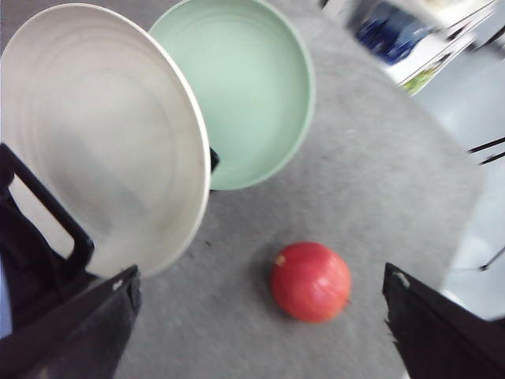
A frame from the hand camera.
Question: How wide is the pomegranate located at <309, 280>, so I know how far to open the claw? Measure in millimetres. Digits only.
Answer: 82

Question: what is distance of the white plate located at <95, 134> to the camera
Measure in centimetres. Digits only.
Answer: 31.9

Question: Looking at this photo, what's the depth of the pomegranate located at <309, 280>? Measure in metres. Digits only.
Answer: 0.343

